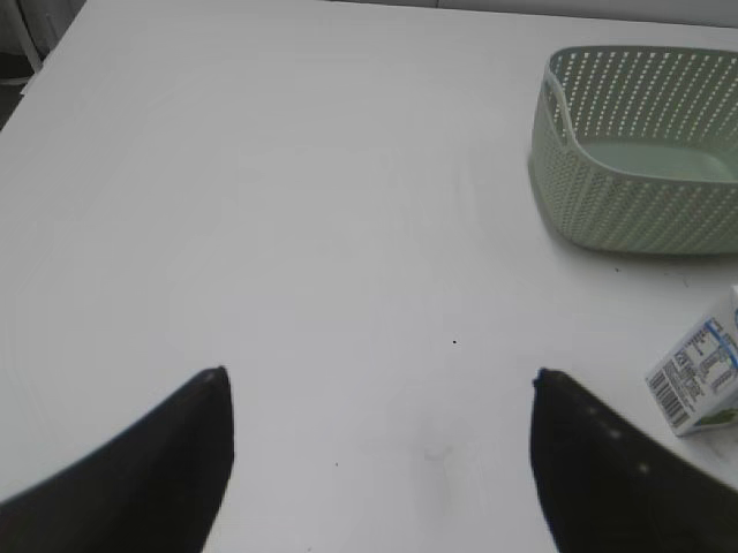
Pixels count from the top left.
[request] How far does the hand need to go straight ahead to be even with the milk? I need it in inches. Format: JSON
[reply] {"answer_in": 6.4}
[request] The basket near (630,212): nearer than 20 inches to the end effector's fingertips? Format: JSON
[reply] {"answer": true}
